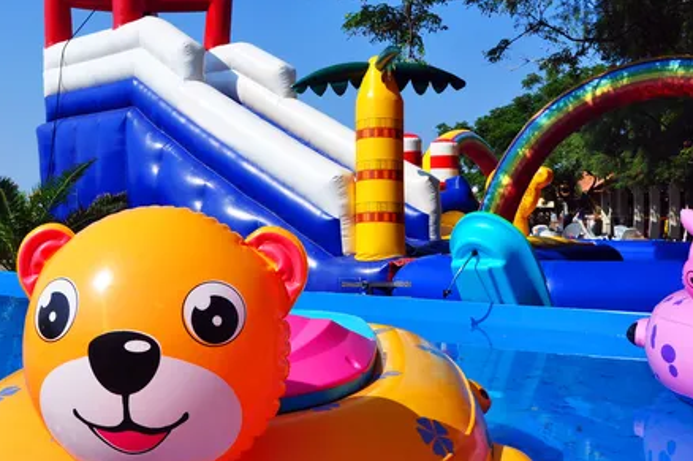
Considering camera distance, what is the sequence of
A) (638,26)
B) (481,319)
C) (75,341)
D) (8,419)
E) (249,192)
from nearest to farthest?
(75,341) < (8,419) < (481,319) < (249,192) < (638,26)

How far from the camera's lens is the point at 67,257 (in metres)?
1.37

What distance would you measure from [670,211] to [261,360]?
2030cm

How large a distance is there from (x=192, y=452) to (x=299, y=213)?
5622 millimetres

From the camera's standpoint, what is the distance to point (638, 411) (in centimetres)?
321

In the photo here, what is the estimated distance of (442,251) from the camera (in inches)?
287

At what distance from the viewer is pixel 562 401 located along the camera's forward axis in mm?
3386

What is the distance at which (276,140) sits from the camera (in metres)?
7.20

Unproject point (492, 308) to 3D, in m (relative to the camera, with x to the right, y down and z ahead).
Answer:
(1.01, 0.54, 5.11)

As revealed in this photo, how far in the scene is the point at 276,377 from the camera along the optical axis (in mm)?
1368

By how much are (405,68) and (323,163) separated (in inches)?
45.5

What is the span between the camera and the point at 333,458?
57.8 inches

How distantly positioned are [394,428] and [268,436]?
0.91 feet

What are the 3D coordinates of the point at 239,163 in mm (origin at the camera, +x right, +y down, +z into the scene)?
(-1051, -654, 7341)

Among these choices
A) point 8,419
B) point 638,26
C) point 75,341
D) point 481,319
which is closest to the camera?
point 75,341

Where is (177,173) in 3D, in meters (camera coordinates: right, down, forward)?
(-1.74, -0.59, 7.72)

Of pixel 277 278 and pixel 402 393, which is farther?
pixel 402 393

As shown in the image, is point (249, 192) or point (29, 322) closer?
point (29, 322)

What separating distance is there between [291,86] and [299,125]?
54cm

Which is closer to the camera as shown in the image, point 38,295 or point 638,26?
point 38,295

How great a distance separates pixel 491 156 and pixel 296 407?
11.4 meters

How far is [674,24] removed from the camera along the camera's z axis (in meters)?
8.95

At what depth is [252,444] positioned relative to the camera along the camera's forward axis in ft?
4.57
